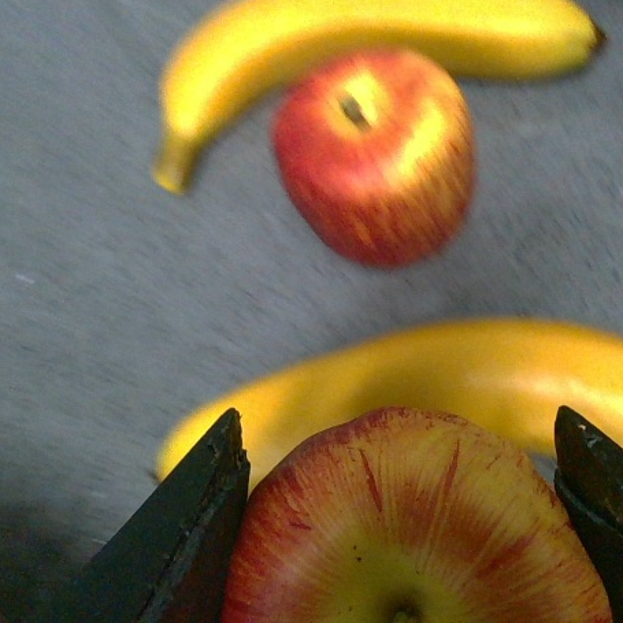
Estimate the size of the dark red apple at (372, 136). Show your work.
True span ≈ 7.3 cm
Edge pixels: (349, 53), (408, 261)
Span in the image = √((408 − 349)² + (261 − 53)²) = 216 px
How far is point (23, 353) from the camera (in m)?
0.239
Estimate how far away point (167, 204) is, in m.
0.255
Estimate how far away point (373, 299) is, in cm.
21.3
